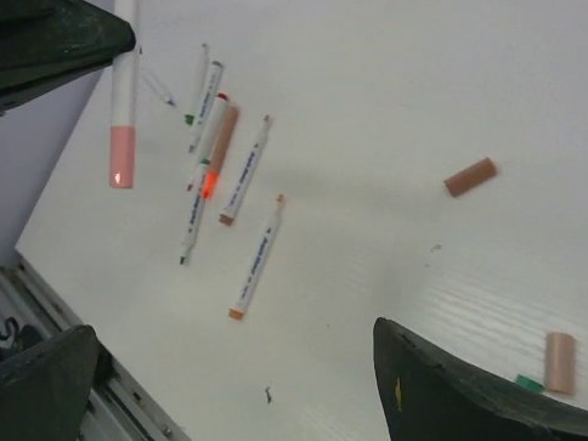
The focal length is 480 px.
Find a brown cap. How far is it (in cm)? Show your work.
Position in the image: (559, 350)
Opposite edges: (559, 392), (561, 333)
Size in pixels = sqrt((561 - 559)**2 + (392 - 333)**2) = 59 px
True size ~ 3.0 cm
Depth = focal length * true size / size in pixels = 480 * 3.0 / 59 = 24.4 cm
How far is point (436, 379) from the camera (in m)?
0.098
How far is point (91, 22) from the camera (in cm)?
22.4
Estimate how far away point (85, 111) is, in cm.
74.6
